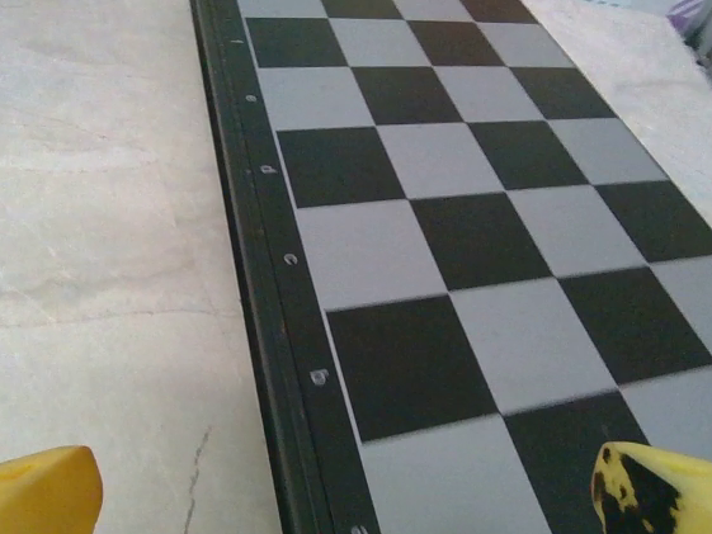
<question>Quick one: the spot at pixel x=171, y=42 nearer the lens than the spot at pixel x=338, y=491? (yes/no)</question>
<answer>no</answer>
<question>The spot at pixel x=501, y=143 from the spot at pixel x=631, y=66, distance? Report lengths in meters. Use a full sentence.</question>
<answer>Measured in 3D, the distance from the spot at pixel x=501, y=143 to the spot at pixel x=631, y=66 is 0.220 m.</answer>
<question>Compare the depth of the spot at pixel x=561, y=118 and the spot at pixel x=631, y=66; which is closer to the camera? Use a full sentence.</question>
<answer>Of the spot at pixel x=561, y=118 and the spot at pixel x=631, y=66, nearest the camera position is the spot at pixel x=561, y=118.</answer>
